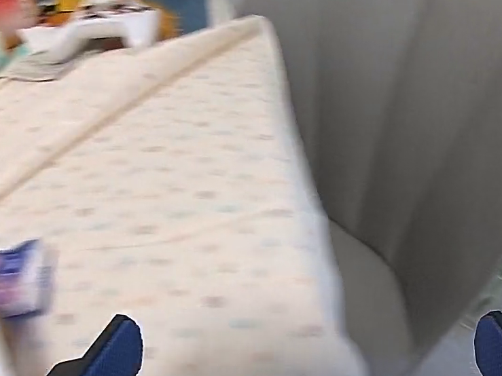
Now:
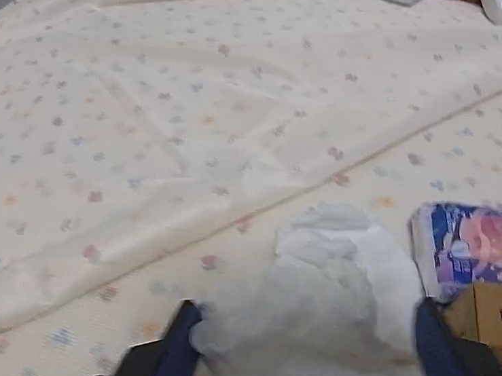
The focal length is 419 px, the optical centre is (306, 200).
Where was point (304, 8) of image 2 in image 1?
out of view
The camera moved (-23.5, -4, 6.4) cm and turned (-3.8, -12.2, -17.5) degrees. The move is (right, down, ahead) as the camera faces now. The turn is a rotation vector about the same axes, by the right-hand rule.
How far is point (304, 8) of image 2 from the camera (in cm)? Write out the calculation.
Match in image 1: out of view, so can't triangulate
Depth by eye ≈ 34.1 cm
